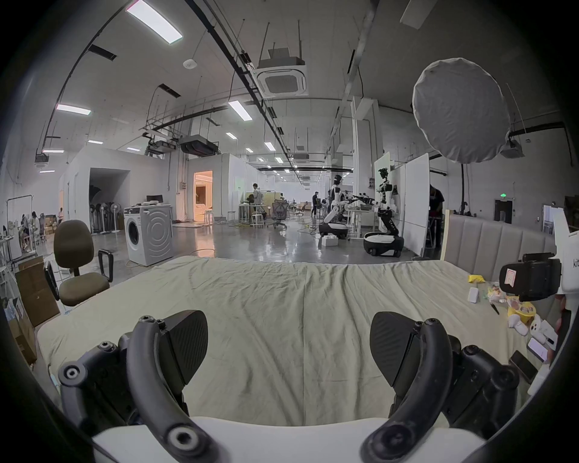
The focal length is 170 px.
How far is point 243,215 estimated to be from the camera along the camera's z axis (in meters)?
6.76

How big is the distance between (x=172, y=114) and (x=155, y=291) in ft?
23.94

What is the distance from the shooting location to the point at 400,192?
3247 millimetres

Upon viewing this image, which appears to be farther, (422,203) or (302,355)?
(422,203)

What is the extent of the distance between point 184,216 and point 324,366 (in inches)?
311.53

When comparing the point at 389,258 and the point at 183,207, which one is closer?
the point at 389,258

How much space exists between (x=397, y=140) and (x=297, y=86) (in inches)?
219.74

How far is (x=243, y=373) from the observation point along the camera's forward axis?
292 mm

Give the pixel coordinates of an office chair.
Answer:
[74, 266]

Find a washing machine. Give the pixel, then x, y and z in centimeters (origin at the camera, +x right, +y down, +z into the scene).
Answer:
[148,232], at (-193.7, 0.9, 184.9)

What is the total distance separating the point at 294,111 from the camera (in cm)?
591.9

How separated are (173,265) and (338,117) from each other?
7.11 m

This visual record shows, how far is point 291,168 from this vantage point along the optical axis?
274.75 inches

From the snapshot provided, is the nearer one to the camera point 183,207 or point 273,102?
point 273,102

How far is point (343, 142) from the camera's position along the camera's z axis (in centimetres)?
642.1

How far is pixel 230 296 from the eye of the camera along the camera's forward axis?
24.74 inches

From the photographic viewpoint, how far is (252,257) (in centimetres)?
288.1

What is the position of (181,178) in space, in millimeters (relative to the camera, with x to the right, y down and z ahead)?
(-4751, -2343, 6353)

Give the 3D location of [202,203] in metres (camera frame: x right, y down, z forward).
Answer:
(-3.902, -1.313, 7.026)
